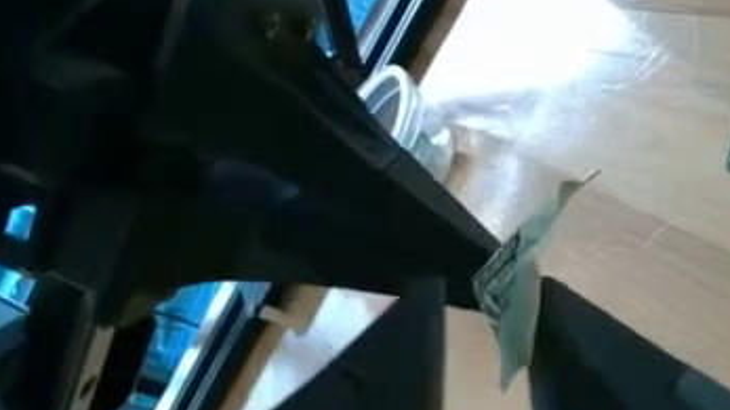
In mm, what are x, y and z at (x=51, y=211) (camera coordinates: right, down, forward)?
(-61, 1, 138)

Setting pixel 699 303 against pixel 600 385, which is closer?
pixel 600 385

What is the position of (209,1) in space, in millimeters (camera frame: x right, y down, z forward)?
(-28, -37, 124)

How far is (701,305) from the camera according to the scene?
0.803 ft

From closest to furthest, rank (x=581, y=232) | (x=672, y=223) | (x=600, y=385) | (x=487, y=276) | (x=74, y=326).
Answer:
(x=600, y=385), (x=487, y=276), (x=74, y=326), (x=672, y=223), (x=581, y=232)

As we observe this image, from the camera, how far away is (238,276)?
0.489 feet

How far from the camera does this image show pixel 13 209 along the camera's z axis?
140 mm

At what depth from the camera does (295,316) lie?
0.564 metres

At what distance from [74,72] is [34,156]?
1.8 centimetres

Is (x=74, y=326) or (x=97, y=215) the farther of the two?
(x=74, y=326)

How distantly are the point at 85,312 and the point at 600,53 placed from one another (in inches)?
11.89

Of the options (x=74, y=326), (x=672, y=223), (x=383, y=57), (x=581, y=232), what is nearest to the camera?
(x=74, y=326)

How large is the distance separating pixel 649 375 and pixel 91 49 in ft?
0.379

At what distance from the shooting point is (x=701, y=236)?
25.8 cm

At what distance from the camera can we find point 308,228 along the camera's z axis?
143mm

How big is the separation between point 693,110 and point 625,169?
0.040 meters

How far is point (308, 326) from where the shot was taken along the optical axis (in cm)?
53.0

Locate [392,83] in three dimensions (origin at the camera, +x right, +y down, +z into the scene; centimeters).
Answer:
(1.9, -8.3, 46.4)

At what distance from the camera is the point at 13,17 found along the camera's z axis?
13.0 cm

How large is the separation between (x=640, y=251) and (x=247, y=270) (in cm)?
19.5

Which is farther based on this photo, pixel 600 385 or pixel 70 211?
pixel 70 211

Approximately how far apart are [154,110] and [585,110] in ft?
0.902

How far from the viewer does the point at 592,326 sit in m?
0.085
